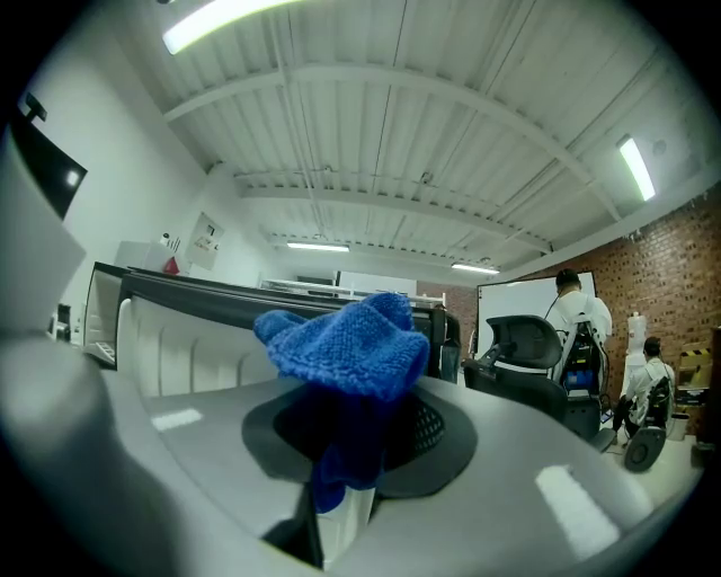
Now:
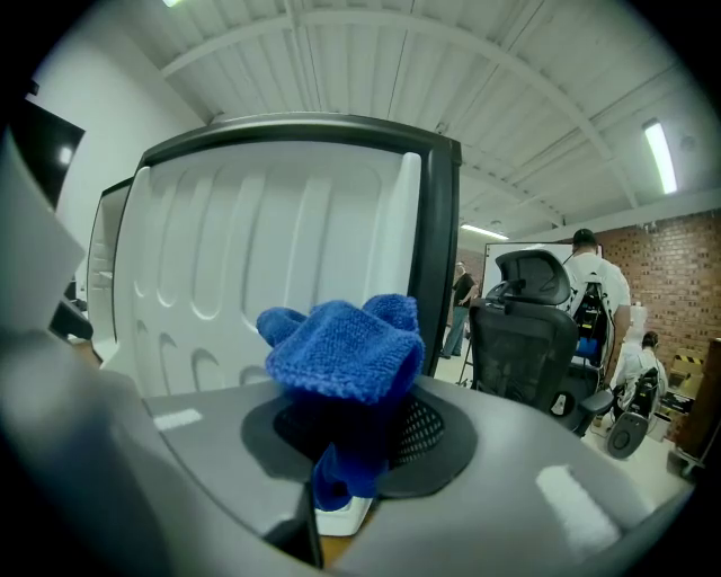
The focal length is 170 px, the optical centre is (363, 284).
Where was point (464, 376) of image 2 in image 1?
hidden
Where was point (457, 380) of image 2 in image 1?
hidden
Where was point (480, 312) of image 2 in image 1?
[474, 377]
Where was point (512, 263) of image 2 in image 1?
[502, 326]
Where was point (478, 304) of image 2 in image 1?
[471, 366]
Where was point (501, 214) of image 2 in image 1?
[490, 251]
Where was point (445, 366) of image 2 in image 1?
hidden
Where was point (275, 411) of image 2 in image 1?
on the gripper
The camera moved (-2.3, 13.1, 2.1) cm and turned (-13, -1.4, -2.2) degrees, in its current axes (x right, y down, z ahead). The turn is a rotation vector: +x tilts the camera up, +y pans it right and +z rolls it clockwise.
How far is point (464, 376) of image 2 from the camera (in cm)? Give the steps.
Match in image 1: hidden, so can't triangulate
Depth ≈ 186.1 cm
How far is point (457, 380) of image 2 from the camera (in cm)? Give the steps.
Match in image 1: hidden, so can't triangulate
Depth ≈ 191.1 cm
